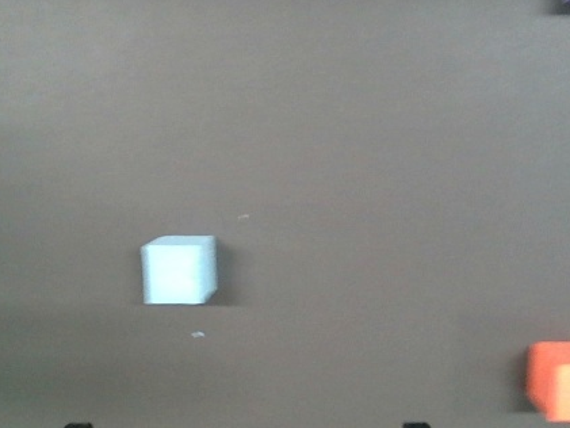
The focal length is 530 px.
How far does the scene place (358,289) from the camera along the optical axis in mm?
586

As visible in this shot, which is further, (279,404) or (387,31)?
(279,404)

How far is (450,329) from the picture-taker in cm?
58.6

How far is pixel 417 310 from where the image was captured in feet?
1.920

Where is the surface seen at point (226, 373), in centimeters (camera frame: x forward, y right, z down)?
(60.9, -6.9, 18.9)

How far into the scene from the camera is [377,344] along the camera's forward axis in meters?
0.593

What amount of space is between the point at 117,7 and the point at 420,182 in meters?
0.370

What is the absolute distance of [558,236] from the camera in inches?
22.28

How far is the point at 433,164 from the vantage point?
565mm

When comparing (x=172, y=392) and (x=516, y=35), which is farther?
(x=172, y=392)

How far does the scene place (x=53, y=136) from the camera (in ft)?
1.920

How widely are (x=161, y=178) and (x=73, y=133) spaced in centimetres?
11.0

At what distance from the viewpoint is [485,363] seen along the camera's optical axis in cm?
58.8

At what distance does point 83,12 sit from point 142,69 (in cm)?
8.6

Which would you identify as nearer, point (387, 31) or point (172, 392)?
point (387, 31)

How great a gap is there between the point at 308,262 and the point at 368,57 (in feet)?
0.738

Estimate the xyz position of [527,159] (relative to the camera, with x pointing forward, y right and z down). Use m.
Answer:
(0.558, 0.253, -0.056)

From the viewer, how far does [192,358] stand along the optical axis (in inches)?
23.98

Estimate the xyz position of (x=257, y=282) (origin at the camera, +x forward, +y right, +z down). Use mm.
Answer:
(593, -31, 78)

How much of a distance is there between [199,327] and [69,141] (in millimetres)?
256

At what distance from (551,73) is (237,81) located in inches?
12.65
